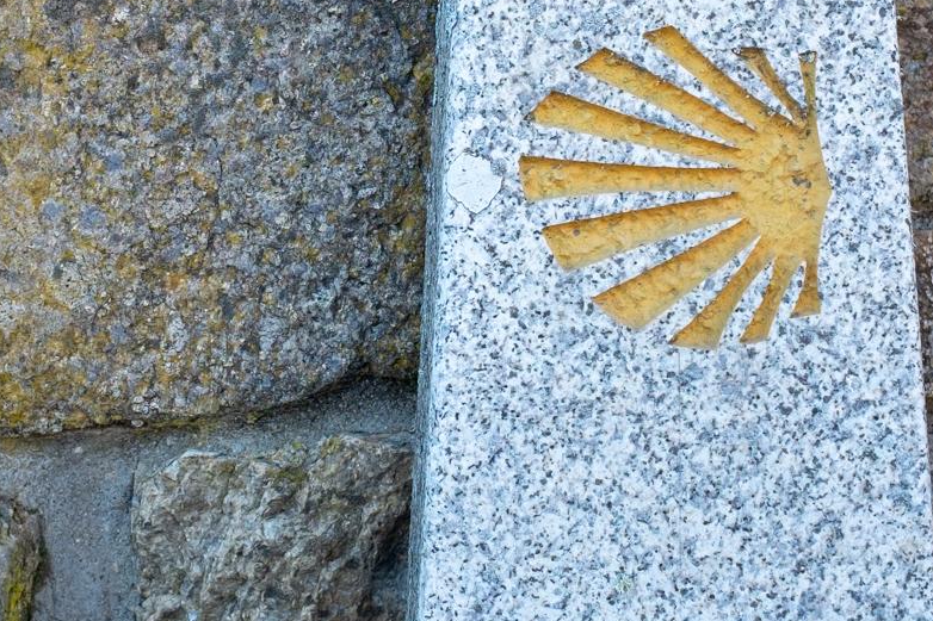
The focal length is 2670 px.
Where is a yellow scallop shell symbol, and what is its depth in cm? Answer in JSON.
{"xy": [720, 185], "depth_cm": 157.3}
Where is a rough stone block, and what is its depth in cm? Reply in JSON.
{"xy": [85, 142], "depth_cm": 172.9}
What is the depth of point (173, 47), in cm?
173.0
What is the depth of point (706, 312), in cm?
155.8
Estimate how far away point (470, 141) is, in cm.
156.4
